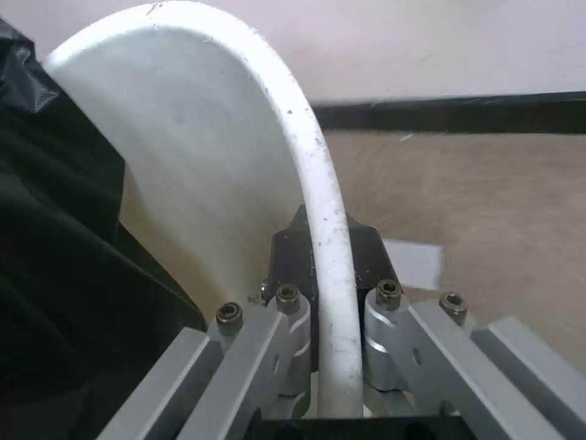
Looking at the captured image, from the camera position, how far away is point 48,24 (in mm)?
497

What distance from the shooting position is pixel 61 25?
49.3cm

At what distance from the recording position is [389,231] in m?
0.463
